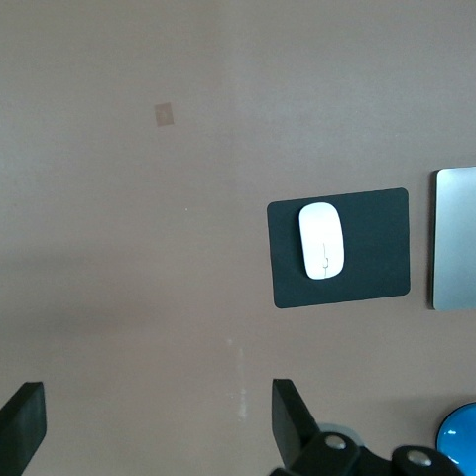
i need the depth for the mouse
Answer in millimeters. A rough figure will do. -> 549
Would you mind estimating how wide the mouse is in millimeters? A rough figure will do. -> 60
